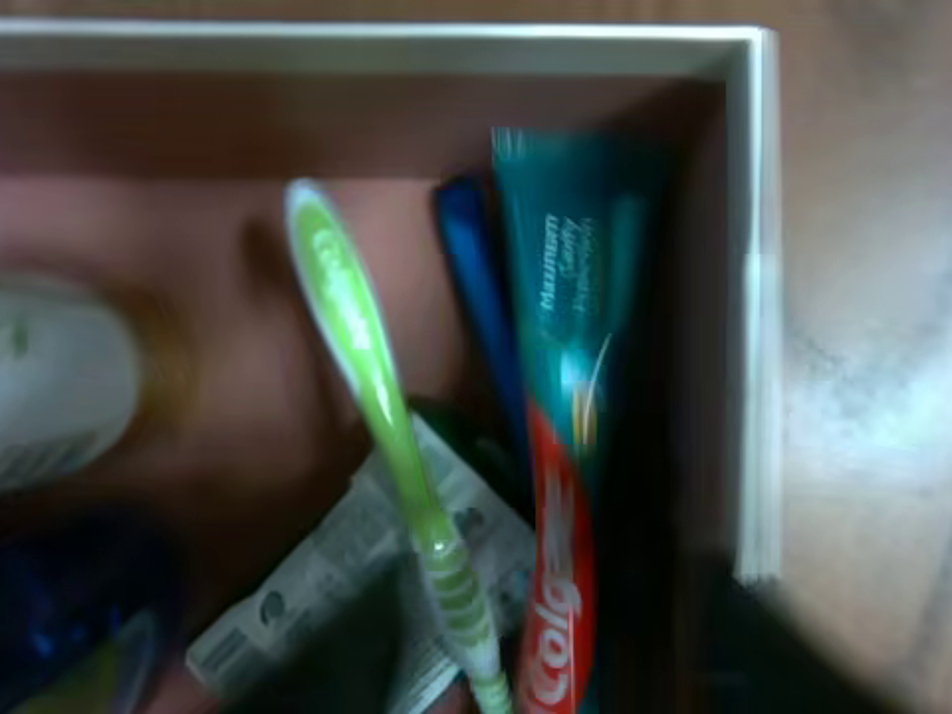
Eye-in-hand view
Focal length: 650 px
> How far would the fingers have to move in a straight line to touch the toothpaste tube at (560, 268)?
7 centimeters
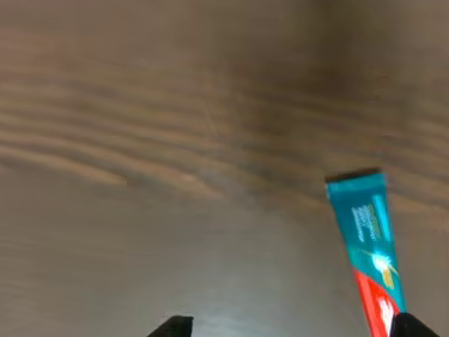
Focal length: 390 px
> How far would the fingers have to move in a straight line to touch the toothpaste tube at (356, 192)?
14 centimeters
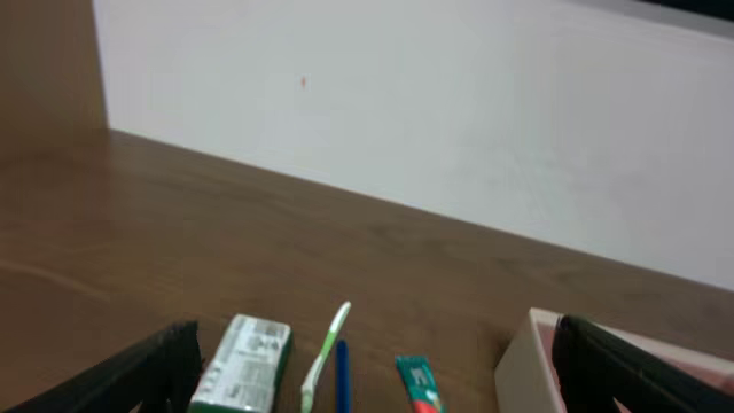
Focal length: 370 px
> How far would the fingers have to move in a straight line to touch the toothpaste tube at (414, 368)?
29 centimeters
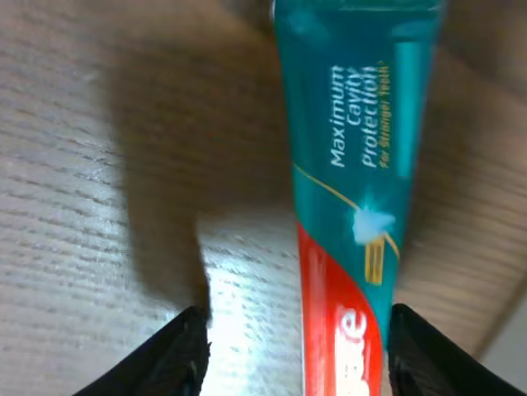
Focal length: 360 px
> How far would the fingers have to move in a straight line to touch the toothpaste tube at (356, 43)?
7 centimeters
